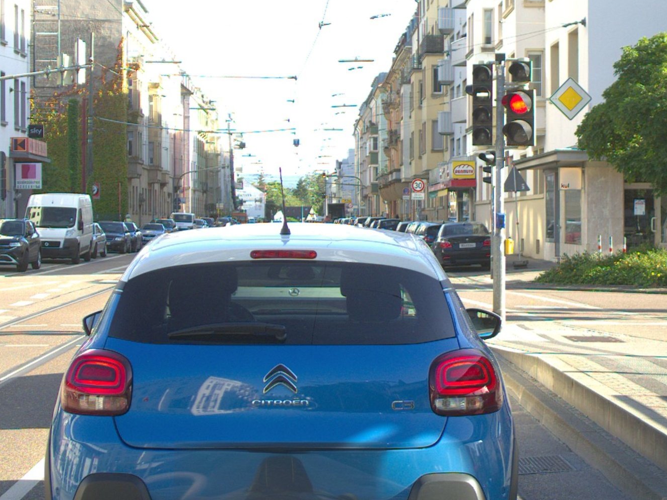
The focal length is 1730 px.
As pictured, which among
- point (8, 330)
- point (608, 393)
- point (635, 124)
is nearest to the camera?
point (608, 393)

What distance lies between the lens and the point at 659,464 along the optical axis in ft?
32.3

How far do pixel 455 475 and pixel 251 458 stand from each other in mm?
694

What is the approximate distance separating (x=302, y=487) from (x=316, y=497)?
0.25 ft

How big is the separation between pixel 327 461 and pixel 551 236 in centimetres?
5391

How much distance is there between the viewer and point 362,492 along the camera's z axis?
580 cm

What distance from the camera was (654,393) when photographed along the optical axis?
1190 cm

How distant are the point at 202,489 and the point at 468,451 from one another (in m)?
0.91

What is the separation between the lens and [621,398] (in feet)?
37.6

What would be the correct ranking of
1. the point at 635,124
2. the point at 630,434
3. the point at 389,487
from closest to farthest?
1. the point at 389,487
2. the point at 630,434
3. the point at 635,124

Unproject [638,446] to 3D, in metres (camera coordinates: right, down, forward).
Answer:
(1.84, 1.18, 10.44)

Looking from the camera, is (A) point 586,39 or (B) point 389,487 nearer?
(B) point 389,487

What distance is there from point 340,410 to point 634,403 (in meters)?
5.67

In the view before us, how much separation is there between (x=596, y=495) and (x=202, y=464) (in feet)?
14.0

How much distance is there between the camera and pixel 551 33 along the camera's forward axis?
56.6 metres

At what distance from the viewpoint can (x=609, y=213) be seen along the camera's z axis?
48.2m

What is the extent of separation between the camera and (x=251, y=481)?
5.80m

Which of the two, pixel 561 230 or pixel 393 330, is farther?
pixel 561 230

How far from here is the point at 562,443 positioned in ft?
38.3

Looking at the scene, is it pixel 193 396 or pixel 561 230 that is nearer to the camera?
pixel 193 396

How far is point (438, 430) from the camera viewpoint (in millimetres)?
5874

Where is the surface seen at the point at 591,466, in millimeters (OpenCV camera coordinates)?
(1575, 1317, 10557)

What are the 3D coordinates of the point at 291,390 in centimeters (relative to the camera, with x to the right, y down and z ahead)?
(-14, 48, 586)
